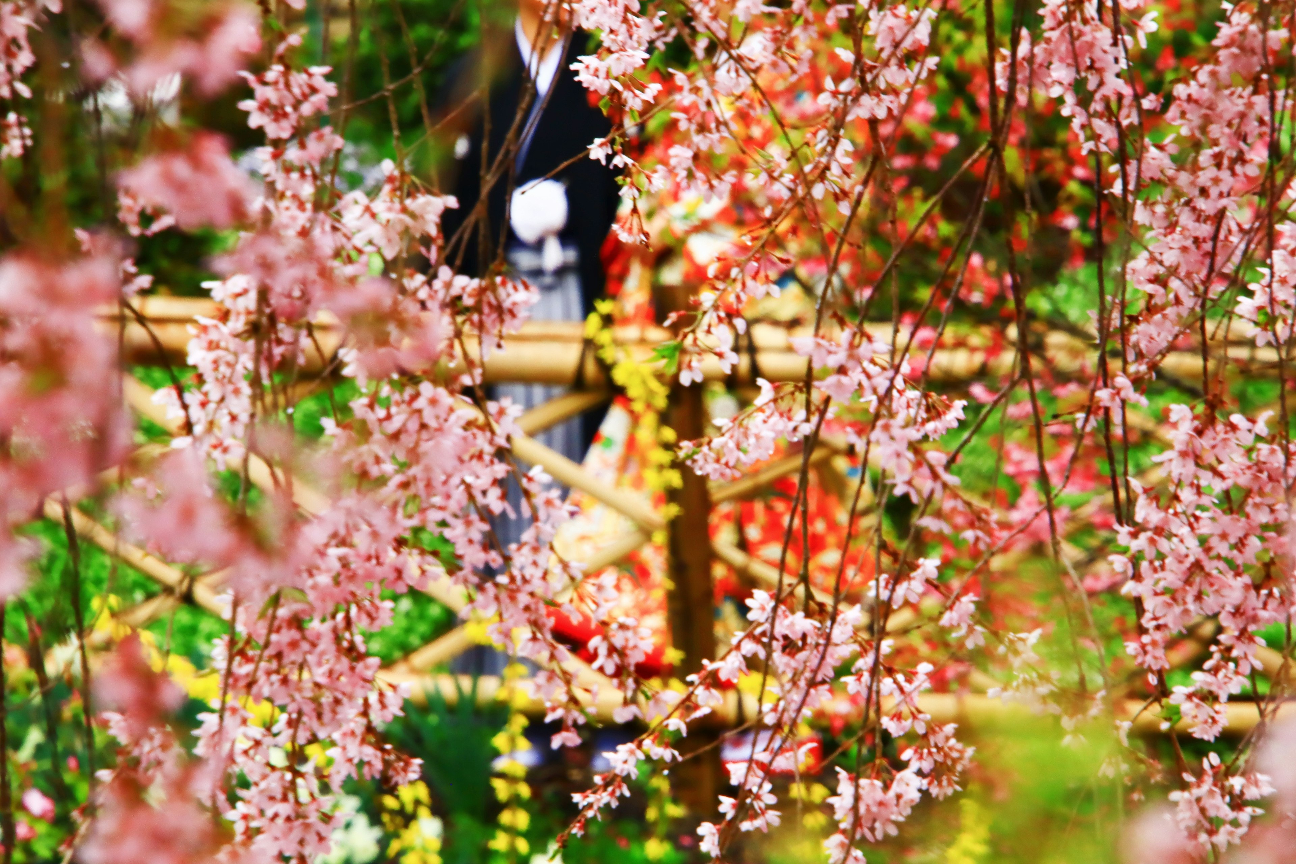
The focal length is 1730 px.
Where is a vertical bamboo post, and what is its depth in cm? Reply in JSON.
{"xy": [692, 581], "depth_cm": 298.1}
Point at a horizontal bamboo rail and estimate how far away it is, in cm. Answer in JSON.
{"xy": [572, 350], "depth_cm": 298.8}
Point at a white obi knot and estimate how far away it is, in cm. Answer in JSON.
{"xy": [541, 218], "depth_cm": 347.1}
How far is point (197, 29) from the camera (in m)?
1.61
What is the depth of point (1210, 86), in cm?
209.2
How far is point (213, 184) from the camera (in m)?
1.65
